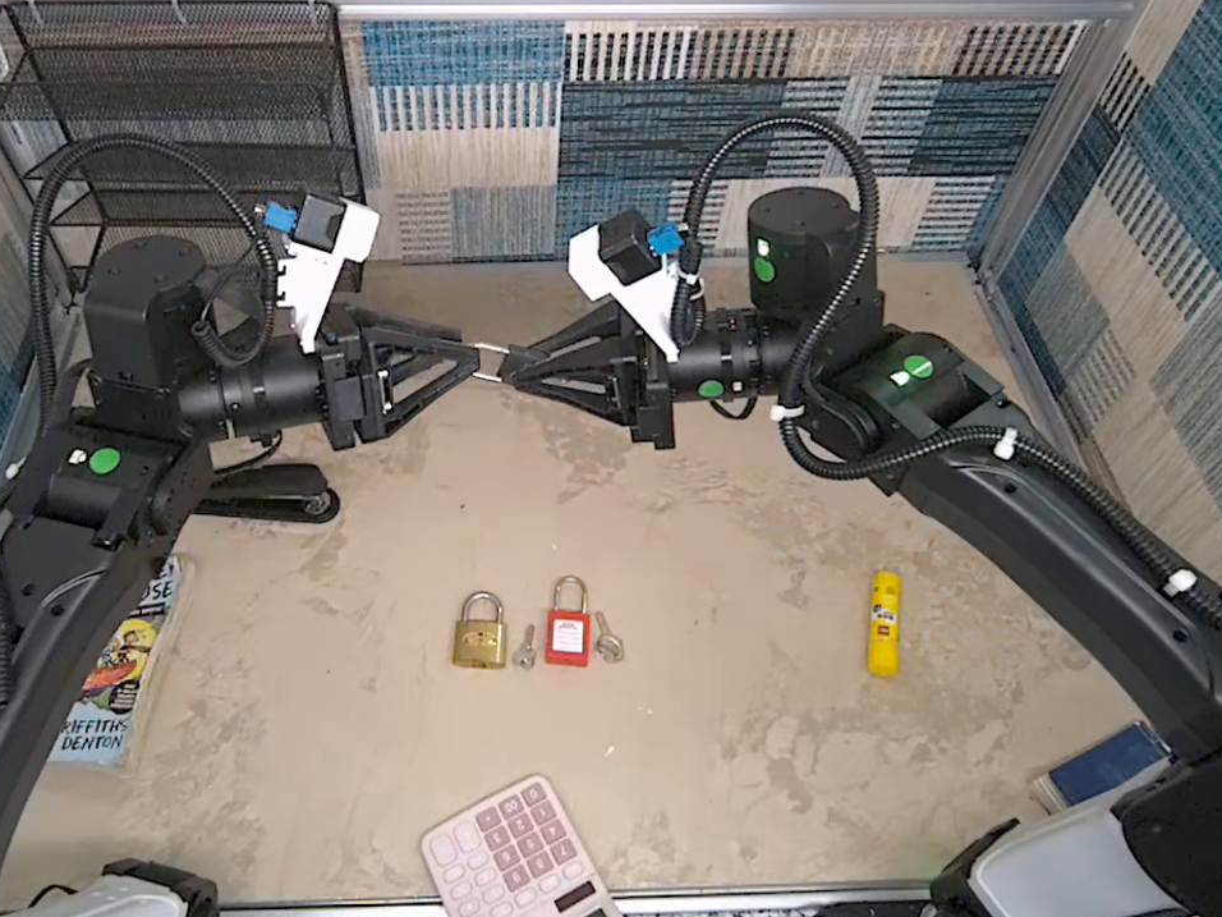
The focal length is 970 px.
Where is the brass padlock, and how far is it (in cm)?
(478, 642), 90.2 cm
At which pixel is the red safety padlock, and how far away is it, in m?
(568, 624), 0.905 m
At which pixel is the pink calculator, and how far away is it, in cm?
(527, 906), 75.7 cm
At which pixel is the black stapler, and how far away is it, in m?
(321, 504), 1.001 m
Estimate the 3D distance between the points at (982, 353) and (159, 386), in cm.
99.1
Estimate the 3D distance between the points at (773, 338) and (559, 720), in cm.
45.8
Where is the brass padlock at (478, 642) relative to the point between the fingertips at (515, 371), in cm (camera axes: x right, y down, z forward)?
-2.8, 25.4, 25.7
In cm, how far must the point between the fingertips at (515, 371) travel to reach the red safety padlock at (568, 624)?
35.7
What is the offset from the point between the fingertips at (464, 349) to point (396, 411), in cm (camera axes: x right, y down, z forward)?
-4.0, 3.8, -4.1
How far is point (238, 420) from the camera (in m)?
0.568
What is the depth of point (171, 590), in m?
0.915
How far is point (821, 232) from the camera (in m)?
0.530
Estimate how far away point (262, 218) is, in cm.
56.1
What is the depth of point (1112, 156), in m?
1.047
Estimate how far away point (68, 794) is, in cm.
82.7
